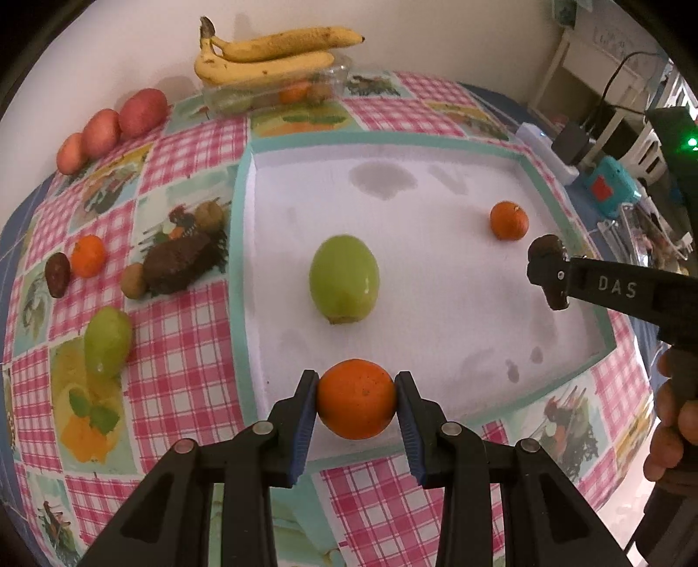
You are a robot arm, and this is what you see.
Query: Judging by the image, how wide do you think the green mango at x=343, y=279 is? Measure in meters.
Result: It's about 0.038 meters across.
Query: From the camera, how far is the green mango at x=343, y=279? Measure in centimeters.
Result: Roughly 13.4 centimeters from the viewpoint.
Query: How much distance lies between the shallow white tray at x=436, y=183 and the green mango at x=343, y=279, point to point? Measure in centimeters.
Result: 15.0 centimeters
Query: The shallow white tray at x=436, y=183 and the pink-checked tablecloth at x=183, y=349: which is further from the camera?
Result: It's the shallow white tray.
